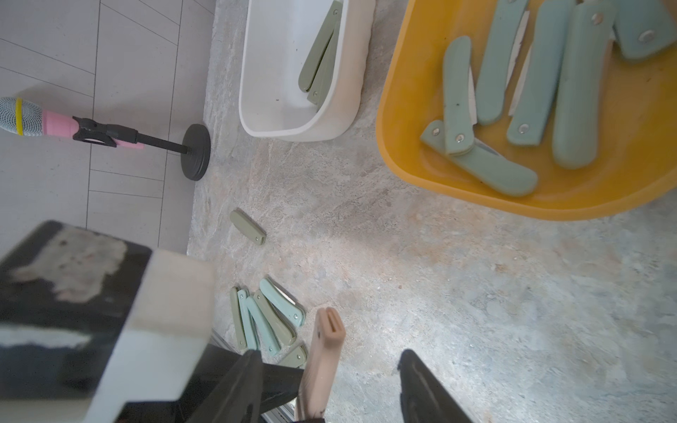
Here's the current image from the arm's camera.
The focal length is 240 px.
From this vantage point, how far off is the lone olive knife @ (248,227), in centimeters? 41.7 cm, roughly.
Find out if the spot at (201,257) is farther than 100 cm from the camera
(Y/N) N.
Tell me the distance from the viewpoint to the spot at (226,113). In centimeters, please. The spot at (226,113) sits about 49.0 cm away.
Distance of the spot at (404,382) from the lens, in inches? Around 3.4 in.
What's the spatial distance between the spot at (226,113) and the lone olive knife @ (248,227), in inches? That's roughly 9.5 in.
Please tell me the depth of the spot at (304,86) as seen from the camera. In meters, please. The depth is 0.327 m.
